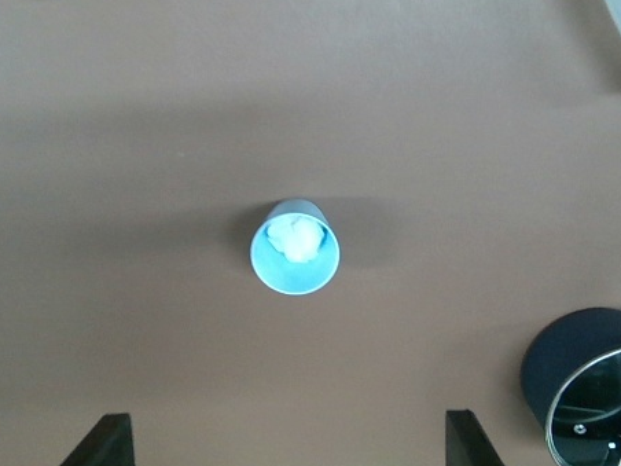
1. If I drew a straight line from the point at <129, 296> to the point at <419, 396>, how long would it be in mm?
My estimate is 341mm.
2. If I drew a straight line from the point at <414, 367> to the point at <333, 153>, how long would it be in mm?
My estimate is 260mm.
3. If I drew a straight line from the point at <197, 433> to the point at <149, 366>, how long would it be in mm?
My estimate is 103mm.
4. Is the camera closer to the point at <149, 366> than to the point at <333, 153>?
no
